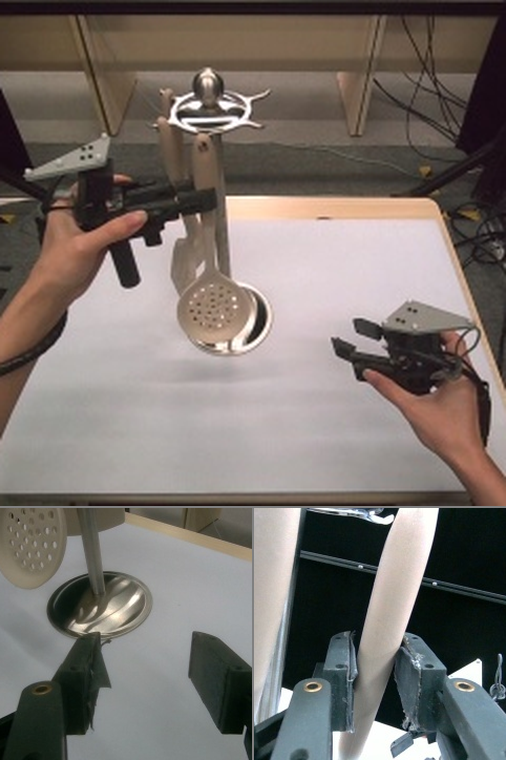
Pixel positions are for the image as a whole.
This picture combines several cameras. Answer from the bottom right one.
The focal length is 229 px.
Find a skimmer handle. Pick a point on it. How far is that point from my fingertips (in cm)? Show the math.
Where the fingertips would meet: at (374, 649), depth ~ 11.4 cm
Skimmer handle: at (385, 613), depth ~ 8.6 cm
Ahead = object depth - fingertip depth = 8.6 - 11.4 = -2.8 cm
Right of the fingertips ~ 0.2 cm
Down from the fingertips ~ -1.5 cm
Total distance = sqrt(ahead**2 + right**2 + down**2) = sqrt((-2.8)**2 + 0.2**2 + (-1.5)**2) = 3.2 cm
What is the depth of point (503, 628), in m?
1.084
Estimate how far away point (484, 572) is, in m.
1.046
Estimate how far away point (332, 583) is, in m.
1.220
